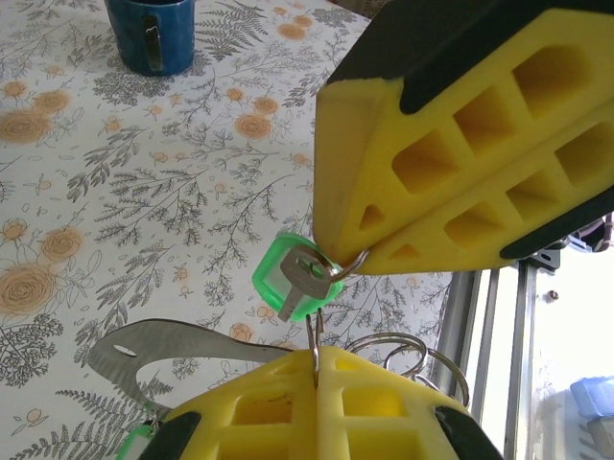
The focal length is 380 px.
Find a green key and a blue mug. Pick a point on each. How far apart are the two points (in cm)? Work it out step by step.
Green key: pixel (273, 287), depth ≈ 10.1 cm
Blue mug: pixel (154, 29), depth ≈ 35.4 cm
Difference in the image plane ≈ 25.0 cm
Depth difference = 35.4 − 10.1 = 25.3 cm
Total distance = √(difference in the image plane² + depth difference²) = √(25.0² + 25.3²) = 35.6 cm
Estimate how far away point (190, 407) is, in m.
0.07
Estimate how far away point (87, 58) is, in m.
0.42
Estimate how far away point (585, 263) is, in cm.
41.0
